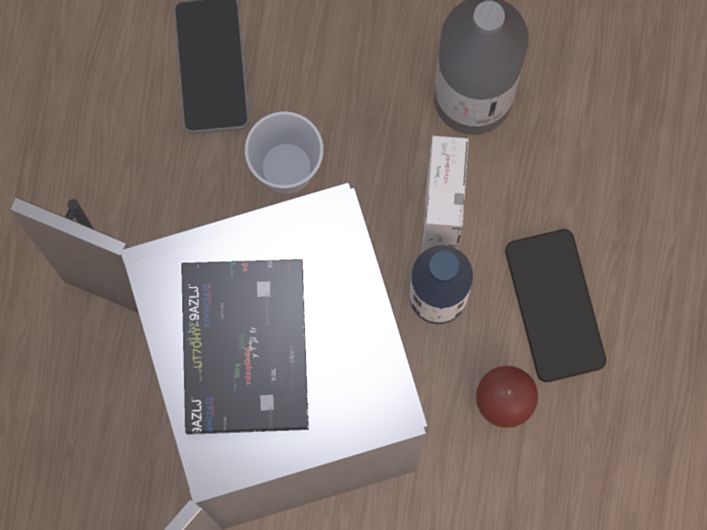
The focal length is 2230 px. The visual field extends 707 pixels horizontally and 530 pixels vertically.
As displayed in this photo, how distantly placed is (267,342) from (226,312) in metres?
0.046

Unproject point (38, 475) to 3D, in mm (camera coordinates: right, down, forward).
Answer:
(-339, 227, 2402)

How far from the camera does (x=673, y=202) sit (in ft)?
8.048

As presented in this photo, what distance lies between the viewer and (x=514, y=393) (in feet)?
7.725

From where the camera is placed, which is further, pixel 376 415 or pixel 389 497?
pixel 389 497

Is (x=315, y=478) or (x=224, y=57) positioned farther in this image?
(x=224, y=57)

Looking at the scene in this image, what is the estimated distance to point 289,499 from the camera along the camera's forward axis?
7.453 ft

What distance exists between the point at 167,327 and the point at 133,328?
0.401m

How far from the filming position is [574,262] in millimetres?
2433

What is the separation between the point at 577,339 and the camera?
241.8 cm

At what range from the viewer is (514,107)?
97.36 inches

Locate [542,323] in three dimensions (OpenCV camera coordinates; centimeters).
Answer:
(20.5, 6.4, 242.1)

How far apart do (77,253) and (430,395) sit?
464mm

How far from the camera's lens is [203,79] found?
8.107 feet

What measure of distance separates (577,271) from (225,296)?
54.7 centimetres

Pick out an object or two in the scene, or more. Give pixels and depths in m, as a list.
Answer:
- box (444, 192): 2.269 m

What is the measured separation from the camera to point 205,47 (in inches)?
97.55
